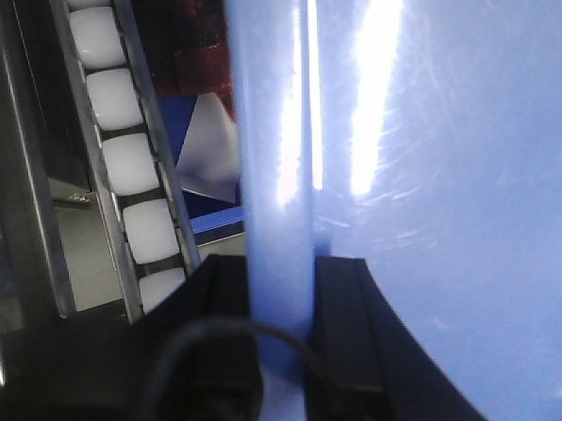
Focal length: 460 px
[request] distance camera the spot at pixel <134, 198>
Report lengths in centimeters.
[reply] 23.9 cm
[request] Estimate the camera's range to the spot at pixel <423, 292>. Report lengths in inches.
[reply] 6.3 in
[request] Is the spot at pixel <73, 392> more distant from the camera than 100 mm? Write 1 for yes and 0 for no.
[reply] 0
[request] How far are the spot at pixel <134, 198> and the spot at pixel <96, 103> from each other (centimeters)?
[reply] 5.4 cm
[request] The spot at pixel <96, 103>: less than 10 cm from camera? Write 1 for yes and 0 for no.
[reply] 0
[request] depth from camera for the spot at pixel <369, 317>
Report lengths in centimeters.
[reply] 8.9 cm
